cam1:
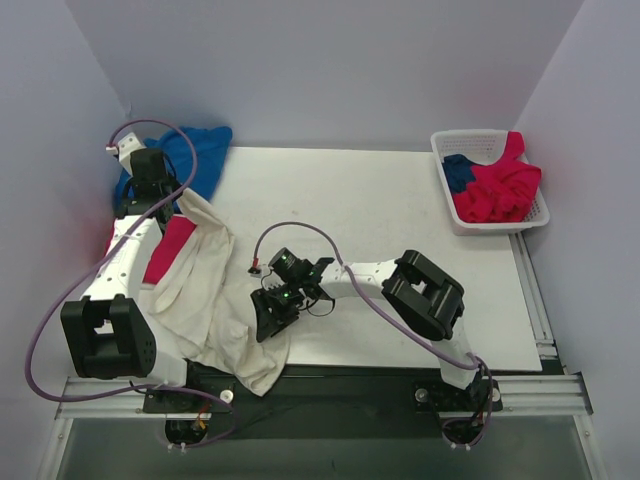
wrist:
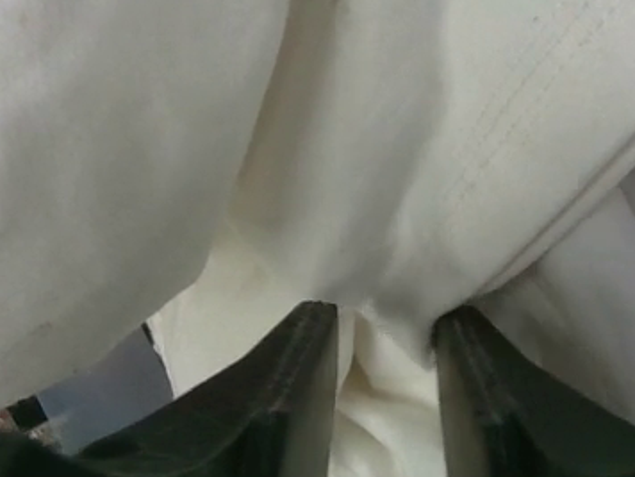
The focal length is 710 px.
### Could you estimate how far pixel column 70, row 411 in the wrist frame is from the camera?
Approximately 22.6 in.

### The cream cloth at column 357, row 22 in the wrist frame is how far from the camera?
I'd say 5.2 in.

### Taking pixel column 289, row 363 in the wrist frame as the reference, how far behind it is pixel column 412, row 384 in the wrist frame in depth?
by 2.8 in

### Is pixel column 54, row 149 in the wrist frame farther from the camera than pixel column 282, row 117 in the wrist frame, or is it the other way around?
The more distant is pixel column 282, row 117 in the wrist frame.

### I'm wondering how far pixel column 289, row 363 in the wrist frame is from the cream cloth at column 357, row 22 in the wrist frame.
The distance is about 2.7 in.

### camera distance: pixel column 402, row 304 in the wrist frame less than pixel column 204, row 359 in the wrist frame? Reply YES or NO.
YES

